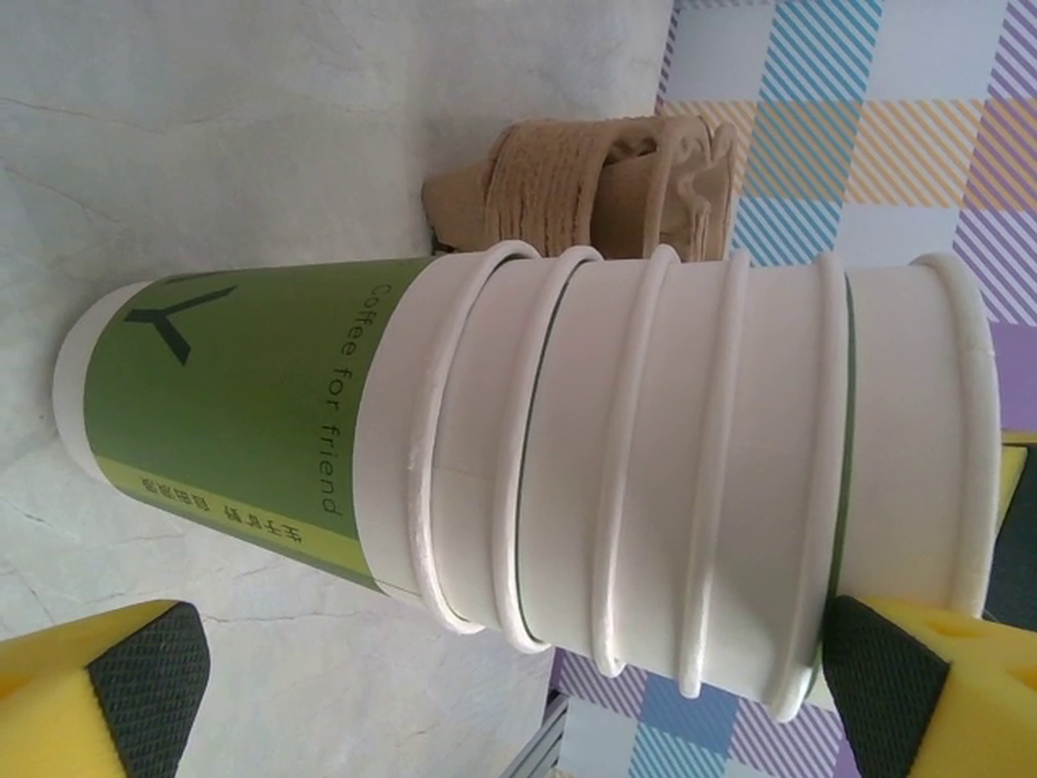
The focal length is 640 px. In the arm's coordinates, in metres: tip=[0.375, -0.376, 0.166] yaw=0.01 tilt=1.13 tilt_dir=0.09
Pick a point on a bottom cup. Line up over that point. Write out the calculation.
Bottom cup: at (245, 406)
Going straight down, the gripper lands: left of the image
Offset right in the image ≈ 0.016 m
Offset up in the image ≈ 0.018 m
Image right, in the arm's axes = (cos(yaw), sin(yaw)) = (cos(0.01), sin(0.01)) = (1.000, 0.010)
Image up, in the arm's axes = (-sin(yaw), cos(yaw)) = (-0.010, 1.000)
Move = offset right × image right + offset up × image up = 0.016 × (1.000, 0.010) + 0.018 × (-0.010, 1.000) = (0.016, 0.018) m
Target = tip + move = (0.375, -0.376) + (0.016, 0.018) = (0.391, -0.358) m
Length of the move = √(0.016² + 0.018²) = 0.024 m
Lined up to begin with (within 0.02 m)? 0.024 ≥ 0.02, so no
